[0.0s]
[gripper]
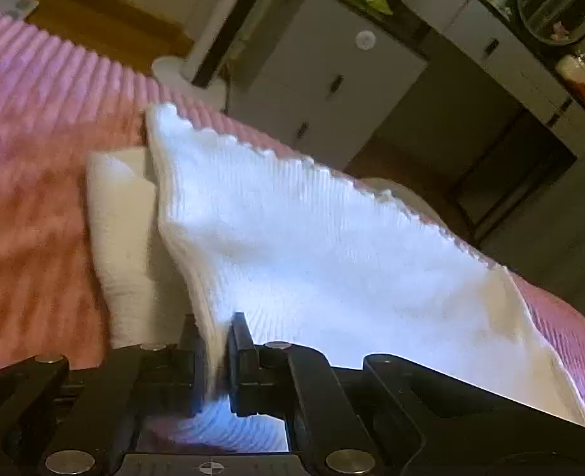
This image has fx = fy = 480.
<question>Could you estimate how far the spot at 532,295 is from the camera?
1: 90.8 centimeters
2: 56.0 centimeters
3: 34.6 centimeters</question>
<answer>2</answer>
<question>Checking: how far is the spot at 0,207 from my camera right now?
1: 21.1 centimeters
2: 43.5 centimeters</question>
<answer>1</answer>
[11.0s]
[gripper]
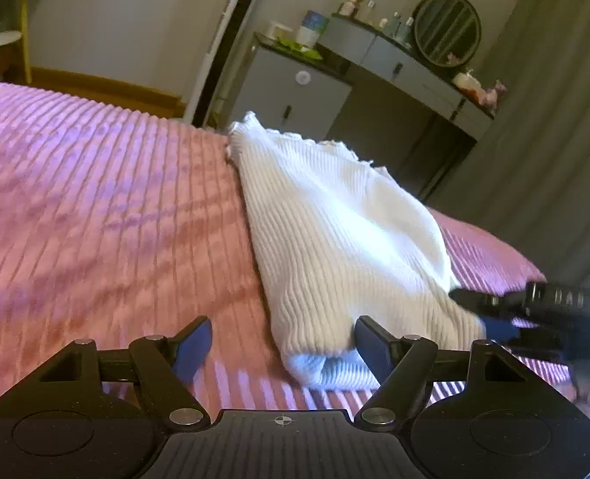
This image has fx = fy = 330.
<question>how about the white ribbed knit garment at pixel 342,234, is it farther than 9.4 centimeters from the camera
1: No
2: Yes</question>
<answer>2</answer>
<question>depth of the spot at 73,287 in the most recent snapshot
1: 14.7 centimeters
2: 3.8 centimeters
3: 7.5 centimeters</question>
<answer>1</answer>
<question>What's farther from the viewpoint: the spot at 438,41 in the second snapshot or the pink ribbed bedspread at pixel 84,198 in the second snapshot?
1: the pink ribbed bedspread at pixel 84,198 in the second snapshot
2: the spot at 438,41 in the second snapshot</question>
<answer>2</answer>
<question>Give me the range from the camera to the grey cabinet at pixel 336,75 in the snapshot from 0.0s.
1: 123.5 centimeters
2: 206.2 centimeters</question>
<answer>1</answer>
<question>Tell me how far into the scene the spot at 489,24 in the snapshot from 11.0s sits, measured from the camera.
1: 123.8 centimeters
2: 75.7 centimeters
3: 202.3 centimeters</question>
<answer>1</answer>
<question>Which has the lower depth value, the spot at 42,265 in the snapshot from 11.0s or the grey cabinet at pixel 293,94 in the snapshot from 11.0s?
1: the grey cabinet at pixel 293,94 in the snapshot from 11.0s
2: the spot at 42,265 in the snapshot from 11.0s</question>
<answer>2</answer>
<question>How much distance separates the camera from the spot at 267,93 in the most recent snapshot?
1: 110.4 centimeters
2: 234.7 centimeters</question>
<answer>1</answer>
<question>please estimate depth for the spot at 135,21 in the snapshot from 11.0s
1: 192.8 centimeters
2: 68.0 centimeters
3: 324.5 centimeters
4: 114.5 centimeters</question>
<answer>4</answer>
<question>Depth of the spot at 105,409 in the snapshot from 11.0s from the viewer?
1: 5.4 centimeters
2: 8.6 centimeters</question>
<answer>1</answer>
